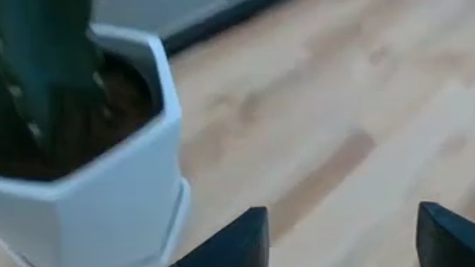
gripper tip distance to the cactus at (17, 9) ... 161 millimeters
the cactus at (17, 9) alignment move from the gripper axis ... 124 millimeters left / 45 millimeters up
